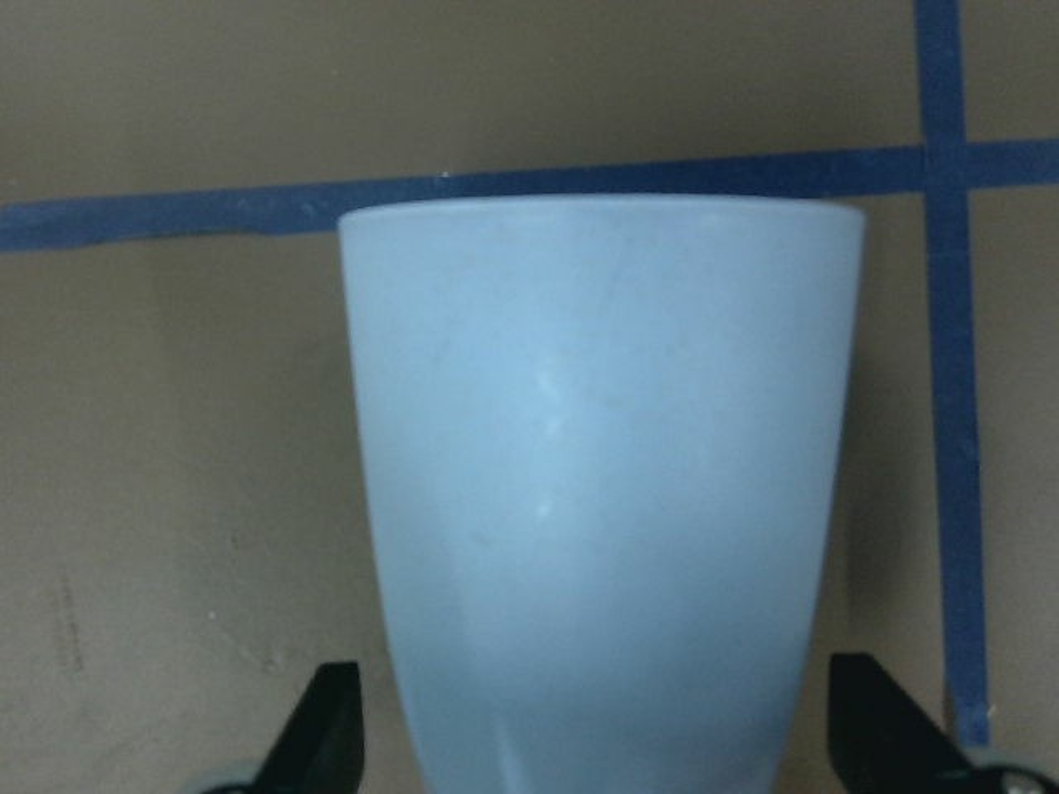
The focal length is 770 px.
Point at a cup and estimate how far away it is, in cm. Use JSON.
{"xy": [601, 379], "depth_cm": 9.5}
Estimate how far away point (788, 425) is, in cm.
10.4
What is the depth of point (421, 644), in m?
0.113
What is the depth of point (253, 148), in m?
0.156
